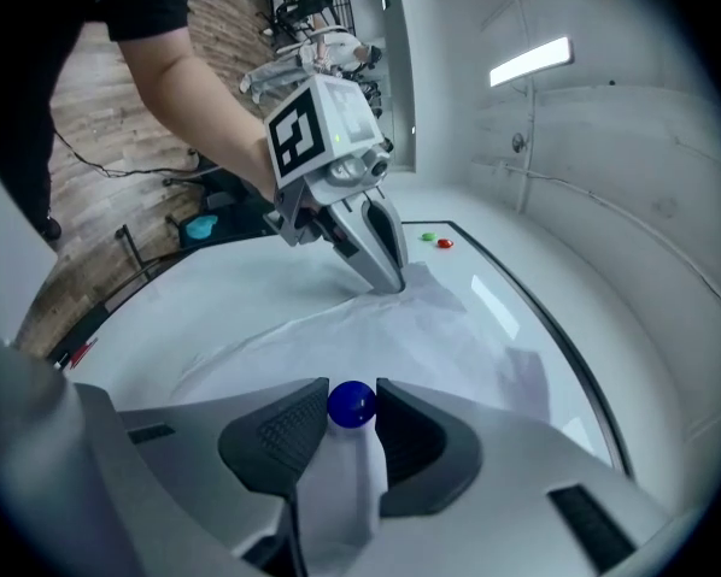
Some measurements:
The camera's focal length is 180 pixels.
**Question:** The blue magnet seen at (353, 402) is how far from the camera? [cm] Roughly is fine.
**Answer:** 10 cm

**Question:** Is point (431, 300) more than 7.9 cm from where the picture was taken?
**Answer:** yes

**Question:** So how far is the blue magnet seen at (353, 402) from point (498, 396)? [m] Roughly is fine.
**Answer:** 0.10 m

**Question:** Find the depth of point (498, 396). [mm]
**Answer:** 98 mm

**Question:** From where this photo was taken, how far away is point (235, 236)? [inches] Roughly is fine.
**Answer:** 23 in

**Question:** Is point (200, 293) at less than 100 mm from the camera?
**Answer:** no

